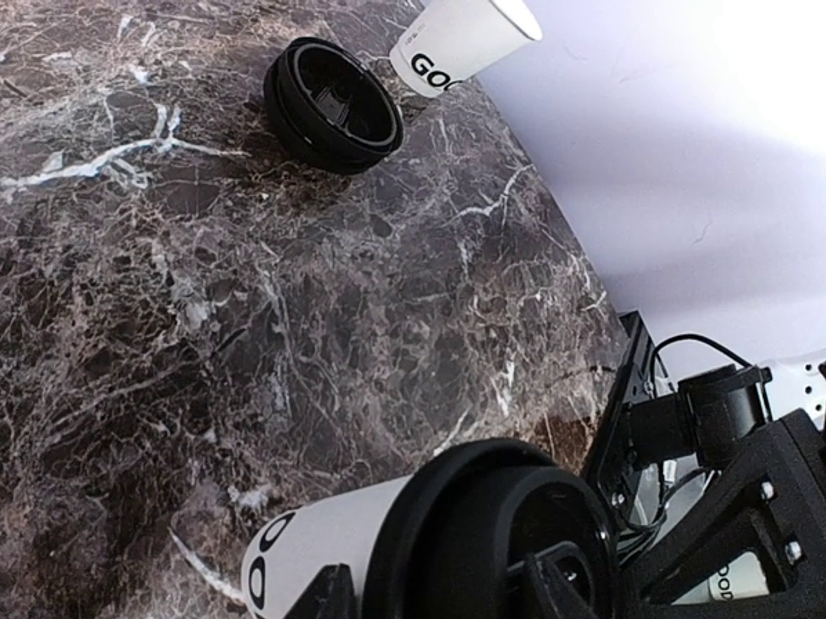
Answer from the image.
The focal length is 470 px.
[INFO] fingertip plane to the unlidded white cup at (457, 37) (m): 0.323
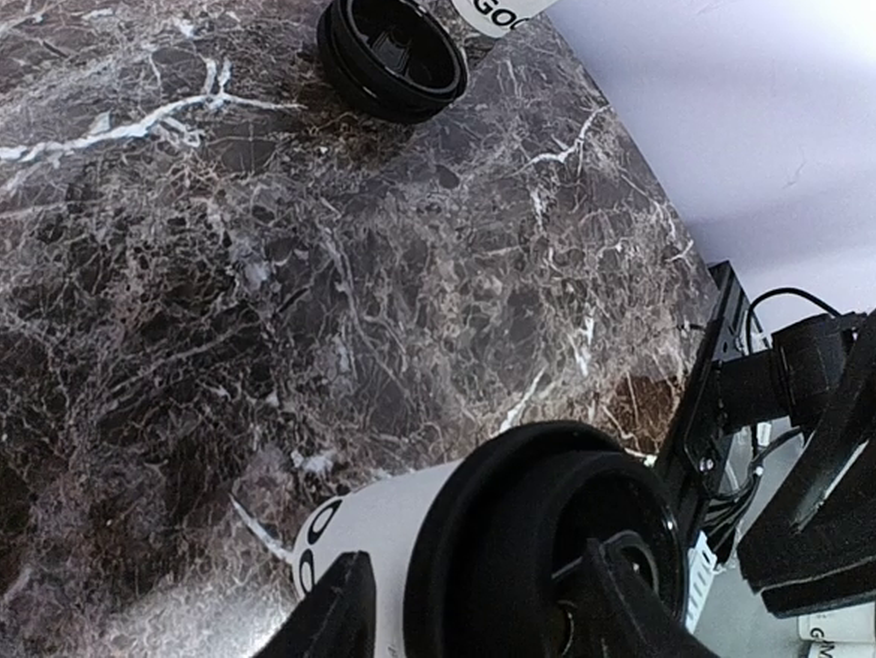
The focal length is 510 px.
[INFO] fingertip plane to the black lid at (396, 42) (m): 0.248
